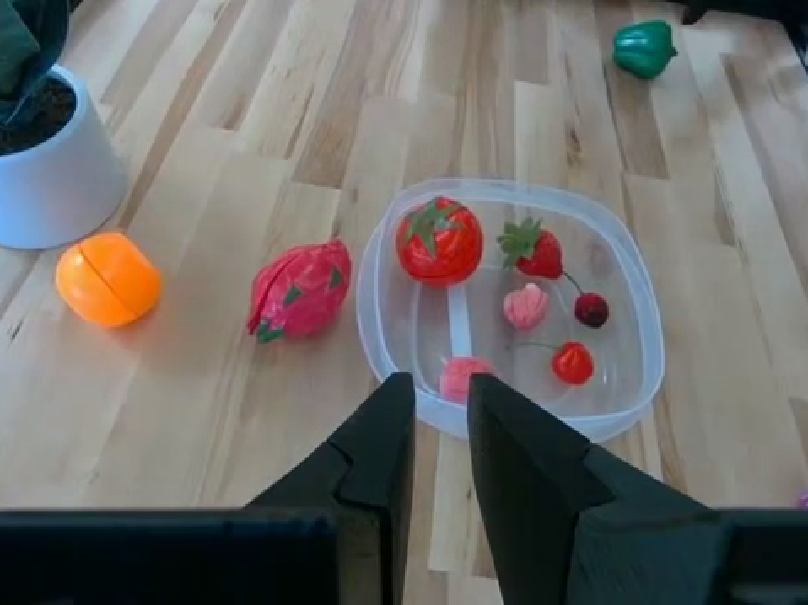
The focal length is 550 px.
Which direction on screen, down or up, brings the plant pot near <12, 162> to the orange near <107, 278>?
Down
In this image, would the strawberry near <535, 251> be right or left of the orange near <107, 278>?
Right
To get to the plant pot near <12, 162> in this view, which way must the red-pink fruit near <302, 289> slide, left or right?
Left
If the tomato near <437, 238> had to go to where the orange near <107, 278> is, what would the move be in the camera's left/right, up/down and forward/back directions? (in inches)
7.2 inches left, 1.0 inches down, 1.2 inches back
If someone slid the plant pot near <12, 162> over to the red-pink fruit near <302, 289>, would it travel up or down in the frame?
Down
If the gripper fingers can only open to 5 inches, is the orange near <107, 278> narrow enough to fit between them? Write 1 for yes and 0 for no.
1
